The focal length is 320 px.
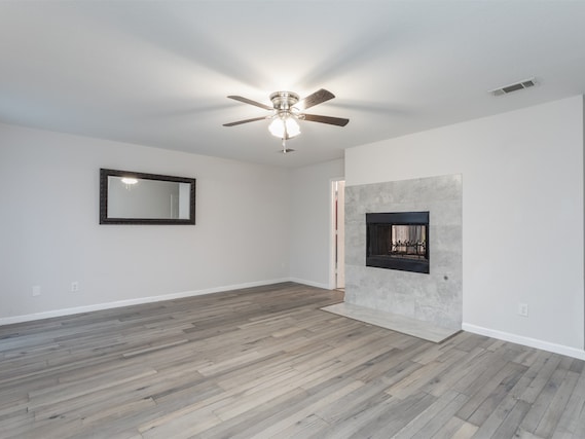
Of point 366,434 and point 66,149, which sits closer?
point 366,434

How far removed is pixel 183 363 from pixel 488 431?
240 cm

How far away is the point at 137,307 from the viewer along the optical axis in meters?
4.77

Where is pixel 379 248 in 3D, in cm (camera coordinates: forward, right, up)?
(464, 131, -43)

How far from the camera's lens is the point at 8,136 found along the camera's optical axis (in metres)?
4.08

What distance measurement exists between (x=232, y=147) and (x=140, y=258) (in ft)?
7.40

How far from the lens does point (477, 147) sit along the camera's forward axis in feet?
11.5

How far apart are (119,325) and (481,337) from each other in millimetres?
4238

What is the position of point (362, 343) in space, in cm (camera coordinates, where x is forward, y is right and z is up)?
(326, 73, -130)

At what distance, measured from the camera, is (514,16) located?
1.76 meters

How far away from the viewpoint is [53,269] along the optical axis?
14.3 feet

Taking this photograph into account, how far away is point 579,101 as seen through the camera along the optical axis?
2802mm

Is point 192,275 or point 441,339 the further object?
point 192,275

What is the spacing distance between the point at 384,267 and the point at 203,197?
3325 mm

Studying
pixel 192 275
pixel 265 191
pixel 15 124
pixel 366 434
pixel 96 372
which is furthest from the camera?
pixel 265 191

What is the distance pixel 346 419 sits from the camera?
79.2 inches

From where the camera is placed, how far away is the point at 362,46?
6.88 ft

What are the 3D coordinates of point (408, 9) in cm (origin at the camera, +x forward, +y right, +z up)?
(173, 65, 117)

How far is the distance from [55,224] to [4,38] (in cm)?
288

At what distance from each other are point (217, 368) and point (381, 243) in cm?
287

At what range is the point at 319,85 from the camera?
8.82 ft

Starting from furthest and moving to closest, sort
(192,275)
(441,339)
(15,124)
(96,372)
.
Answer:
(192,275) → (15,124) → (441,339) → (96,372)

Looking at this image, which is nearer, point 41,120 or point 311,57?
point 311,57
